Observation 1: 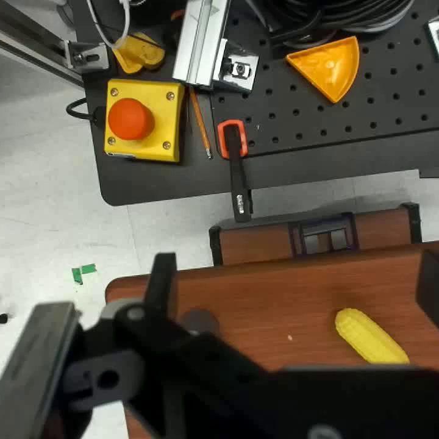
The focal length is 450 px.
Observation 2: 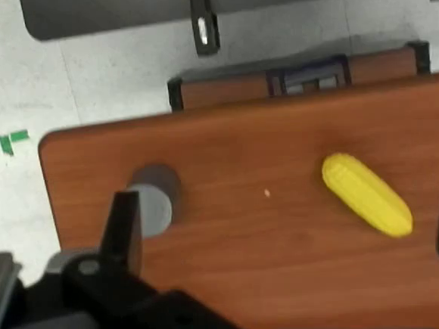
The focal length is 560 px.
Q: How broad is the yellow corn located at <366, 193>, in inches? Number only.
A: 1.3
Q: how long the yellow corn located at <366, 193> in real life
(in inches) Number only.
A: 3.5
